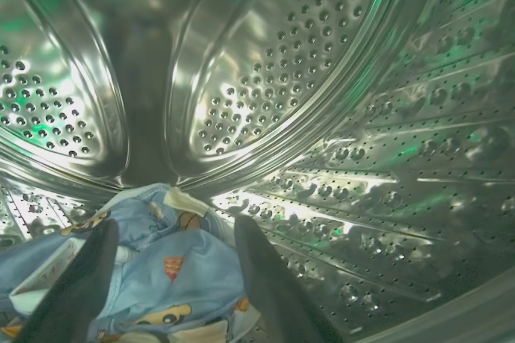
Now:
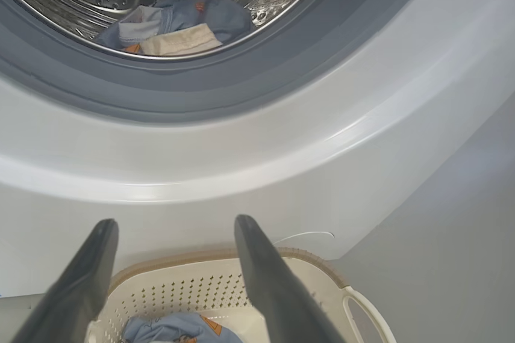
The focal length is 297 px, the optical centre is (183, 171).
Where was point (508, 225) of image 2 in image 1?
out of view
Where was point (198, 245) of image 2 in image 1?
out of view
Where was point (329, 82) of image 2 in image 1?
out of view
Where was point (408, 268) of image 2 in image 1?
out of view
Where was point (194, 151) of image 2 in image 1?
out of view
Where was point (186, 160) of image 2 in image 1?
out of view
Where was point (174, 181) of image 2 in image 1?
out of view
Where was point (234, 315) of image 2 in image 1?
out of view
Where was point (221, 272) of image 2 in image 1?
out of view
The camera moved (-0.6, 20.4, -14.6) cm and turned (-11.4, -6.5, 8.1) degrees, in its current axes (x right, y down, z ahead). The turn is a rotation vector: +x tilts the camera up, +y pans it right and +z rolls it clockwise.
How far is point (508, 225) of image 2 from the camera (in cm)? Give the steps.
Match in image 1: out of view, so can't triangulate
Estimated depth ≈ 56.9 cm
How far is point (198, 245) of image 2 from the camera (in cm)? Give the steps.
Match in image 1: out of view, so can't triangulate
Estimated depth ≈ 35.5 cm
